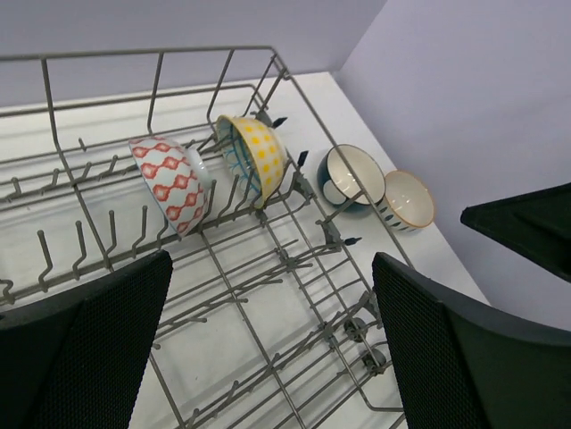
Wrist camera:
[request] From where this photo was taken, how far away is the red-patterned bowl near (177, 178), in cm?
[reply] Approximately 33.7cm.
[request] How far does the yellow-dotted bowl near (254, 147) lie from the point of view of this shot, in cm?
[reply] Approximately 37.8cm.
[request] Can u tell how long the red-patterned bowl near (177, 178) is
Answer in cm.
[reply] Approximately 9.5cm.
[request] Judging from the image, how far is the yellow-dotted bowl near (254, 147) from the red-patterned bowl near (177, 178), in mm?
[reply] Approximately 91mm.
